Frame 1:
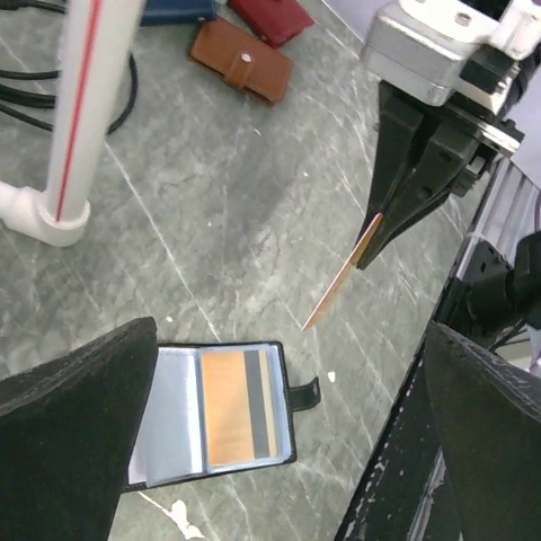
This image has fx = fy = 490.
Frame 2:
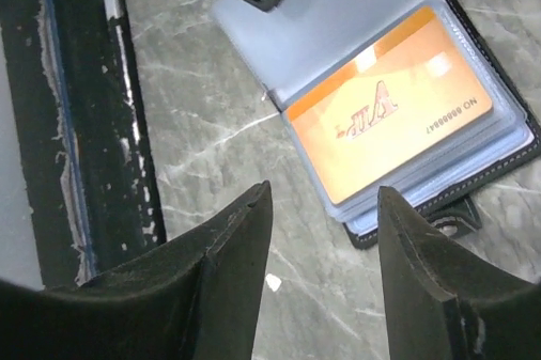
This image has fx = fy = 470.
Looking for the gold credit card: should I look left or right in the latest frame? Right
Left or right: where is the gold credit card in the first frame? Right
